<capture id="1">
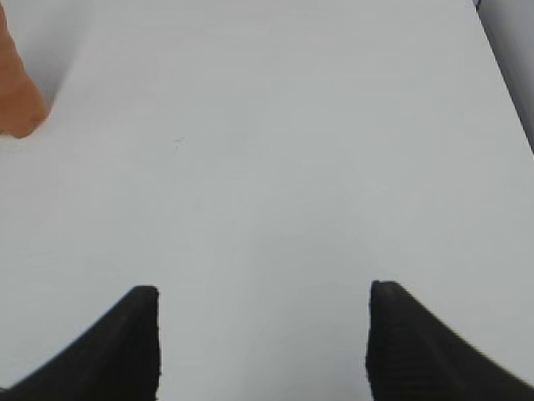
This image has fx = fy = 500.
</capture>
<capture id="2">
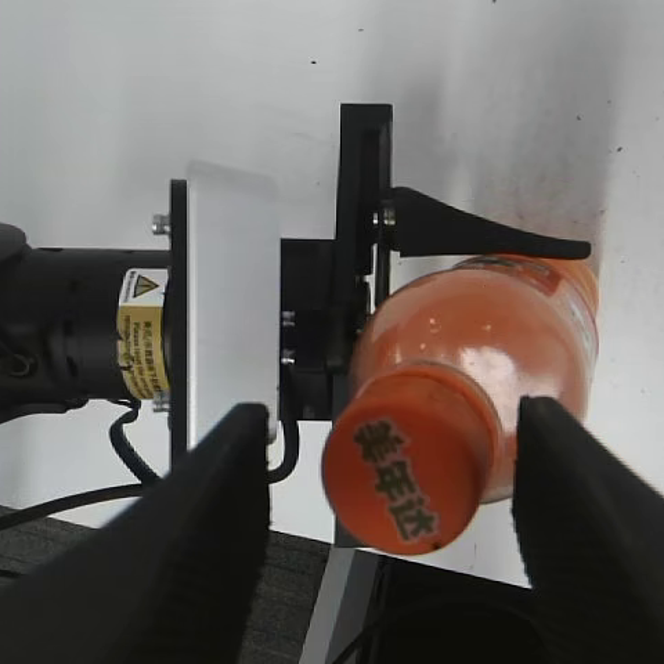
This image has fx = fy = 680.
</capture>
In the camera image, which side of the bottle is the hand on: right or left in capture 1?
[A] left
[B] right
B
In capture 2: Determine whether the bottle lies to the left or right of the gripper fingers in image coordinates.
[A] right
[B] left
A
